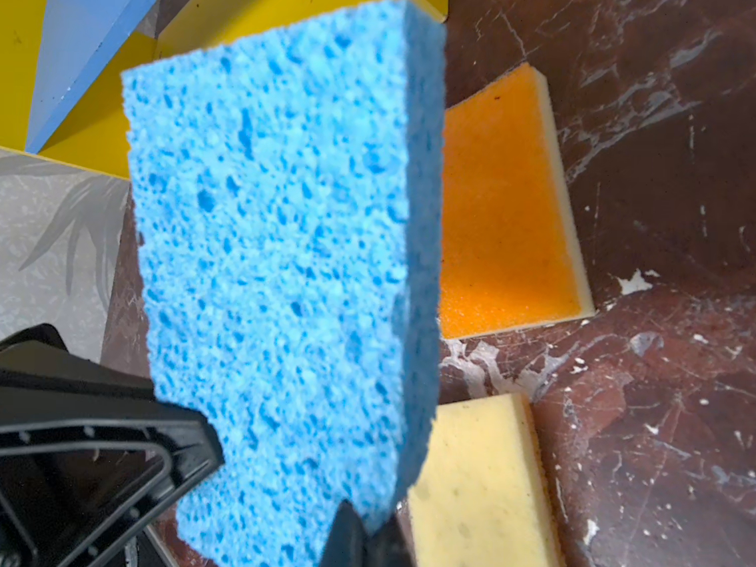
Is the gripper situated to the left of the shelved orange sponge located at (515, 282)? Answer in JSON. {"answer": true}
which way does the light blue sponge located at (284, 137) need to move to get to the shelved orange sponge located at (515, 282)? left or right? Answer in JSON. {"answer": "right"}
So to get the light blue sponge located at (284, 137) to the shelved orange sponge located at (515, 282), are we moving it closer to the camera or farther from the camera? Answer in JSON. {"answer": "farther"}
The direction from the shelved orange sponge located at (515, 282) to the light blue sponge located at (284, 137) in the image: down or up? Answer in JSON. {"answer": "up"}
